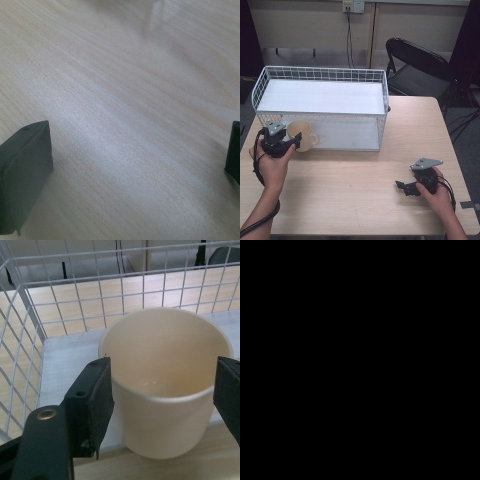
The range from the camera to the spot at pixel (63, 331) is 30.7 cm.
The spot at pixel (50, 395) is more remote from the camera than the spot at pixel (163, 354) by 3.0 cm.
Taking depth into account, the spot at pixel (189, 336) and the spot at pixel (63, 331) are 18.9 cm apart.
